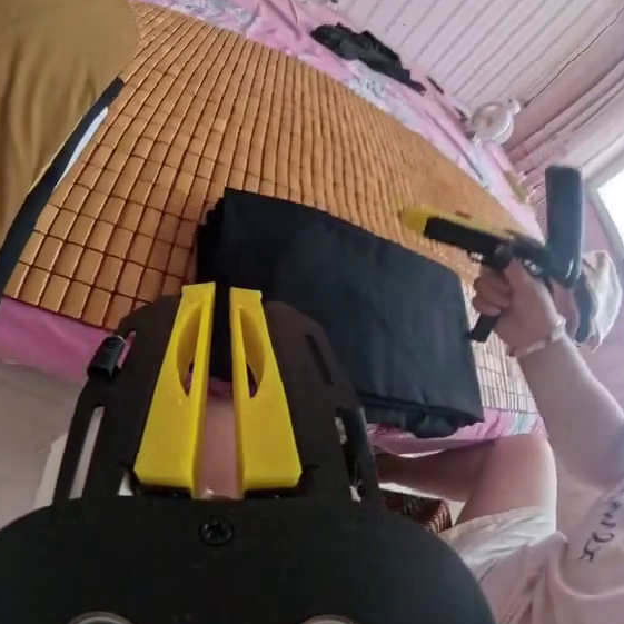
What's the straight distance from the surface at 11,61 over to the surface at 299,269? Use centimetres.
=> 40.4
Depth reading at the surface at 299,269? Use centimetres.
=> 42.7
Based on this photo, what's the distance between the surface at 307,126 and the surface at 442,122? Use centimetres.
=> 102.1
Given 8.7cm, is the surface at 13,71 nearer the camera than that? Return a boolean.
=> false
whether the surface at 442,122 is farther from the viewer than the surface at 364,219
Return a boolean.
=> true
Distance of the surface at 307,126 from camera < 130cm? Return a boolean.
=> true
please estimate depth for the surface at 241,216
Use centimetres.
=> 39.9
